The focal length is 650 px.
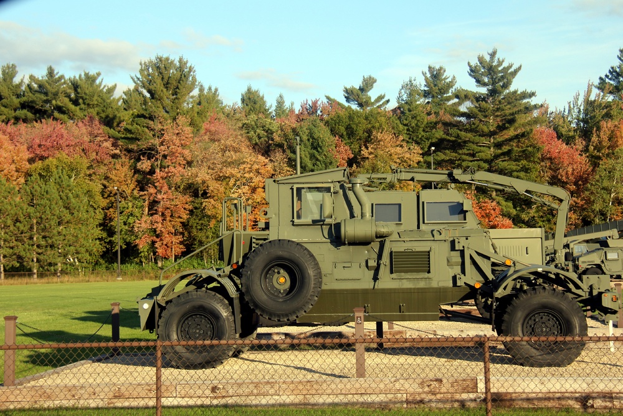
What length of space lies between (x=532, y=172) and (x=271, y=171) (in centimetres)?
2309

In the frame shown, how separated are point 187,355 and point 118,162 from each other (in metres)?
55.9

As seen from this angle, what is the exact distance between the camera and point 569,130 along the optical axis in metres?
72.6

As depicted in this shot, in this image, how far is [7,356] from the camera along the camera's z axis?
9.29m

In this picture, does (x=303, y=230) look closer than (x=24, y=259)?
Yes

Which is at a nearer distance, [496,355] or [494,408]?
[494,408]

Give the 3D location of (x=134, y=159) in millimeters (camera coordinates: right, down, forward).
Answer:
(-17697, -4869, 65562)

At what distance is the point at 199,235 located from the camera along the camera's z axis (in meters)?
59.2

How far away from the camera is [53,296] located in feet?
111

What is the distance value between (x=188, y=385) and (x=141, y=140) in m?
56.8

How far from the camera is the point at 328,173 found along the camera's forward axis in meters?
12.8

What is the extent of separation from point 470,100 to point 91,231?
3972 centimetres

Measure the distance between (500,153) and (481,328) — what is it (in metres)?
43.5

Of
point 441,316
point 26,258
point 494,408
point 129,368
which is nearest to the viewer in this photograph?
point 494,408

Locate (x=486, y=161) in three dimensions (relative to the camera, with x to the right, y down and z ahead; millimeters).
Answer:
(15140, -3994, 56688)

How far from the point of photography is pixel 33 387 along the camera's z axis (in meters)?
8.77

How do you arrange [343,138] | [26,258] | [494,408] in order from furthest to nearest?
[343,138] → [26,258] → [494,408]

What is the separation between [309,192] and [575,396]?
6.28 meters

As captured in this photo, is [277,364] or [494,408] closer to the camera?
[494,408]

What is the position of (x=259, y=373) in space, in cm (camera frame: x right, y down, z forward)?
(-87, 277, 1099)

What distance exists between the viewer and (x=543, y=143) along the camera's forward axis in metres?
64.2

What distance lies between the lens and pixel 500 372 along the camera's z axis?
10586 millimetres

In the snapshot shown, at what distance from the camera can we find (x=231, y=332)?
38.7 feet
